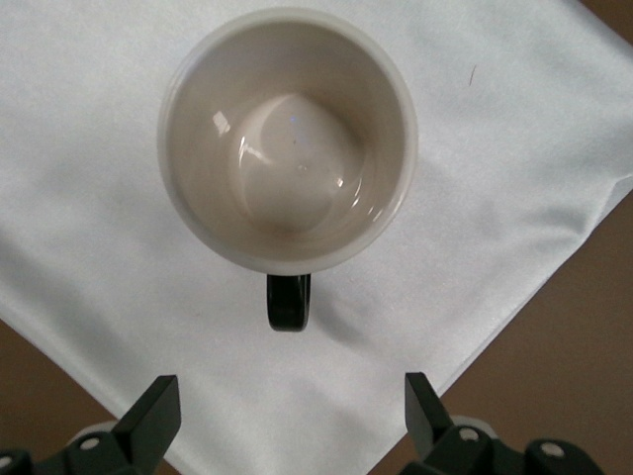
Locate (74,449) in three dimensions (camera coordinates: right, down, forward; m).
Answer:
(-0.064, 0.055, 0.100)

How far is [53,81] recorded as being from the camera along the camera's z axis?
221mm

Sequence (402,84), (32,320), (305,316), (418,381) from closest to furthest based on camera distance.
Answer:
(418,381) → (305,316) → (402,84) → (32,320)

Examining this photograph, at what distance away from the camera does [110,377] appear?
226 mm

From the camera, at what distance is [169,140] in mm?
158

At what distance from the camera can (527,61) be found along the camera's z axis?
8.31 inches

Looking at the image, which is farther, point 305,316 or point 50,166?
point 50,166

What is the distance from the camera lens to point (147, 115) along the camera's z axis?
0.724 feet

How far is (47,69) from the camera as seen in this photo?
220mm

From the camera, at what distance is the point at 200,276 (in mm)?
224

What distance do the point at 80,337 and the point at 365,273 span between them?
17.3 cm

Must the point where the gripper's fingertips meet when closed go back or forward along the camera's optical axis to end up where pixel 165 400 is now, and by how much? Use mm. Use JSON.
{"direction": "back", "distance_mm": 30}

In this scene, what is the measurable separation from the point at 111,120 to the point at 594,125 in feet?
0.899

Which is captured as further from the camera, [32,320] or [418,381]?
[32,320]

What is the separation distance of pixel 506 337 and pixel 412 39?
181mm

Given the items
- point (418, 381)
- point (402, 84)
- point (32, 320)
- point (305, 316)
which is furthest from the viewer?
point (32, 320)

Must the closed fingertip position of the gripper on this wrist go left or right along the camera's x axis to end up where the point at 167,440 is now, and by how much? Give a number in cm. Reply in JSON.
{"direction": "left", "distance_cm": 4.3}

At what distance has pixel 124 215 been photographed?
0.223m

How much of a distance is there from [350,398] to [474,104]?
18.3 centimetres

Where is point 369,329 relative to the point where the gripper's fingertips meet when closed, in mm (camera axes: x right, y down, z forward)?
(40, -8, 59)

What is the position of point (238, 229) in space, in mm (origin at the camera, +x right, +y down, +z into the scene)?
(-41, -5, 196)

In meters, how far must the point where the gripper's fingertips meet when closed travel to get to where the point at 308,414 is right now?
0.074

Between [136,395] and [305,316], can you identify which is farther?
[136,395]

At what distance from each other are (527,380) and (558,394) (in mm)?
21

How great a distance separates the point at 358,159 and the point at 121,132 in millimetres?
139

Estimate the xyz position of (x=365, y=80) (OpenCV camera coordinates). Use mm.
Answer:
(23, -77, 186)

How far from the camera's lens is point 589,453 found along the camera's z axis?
230 mm
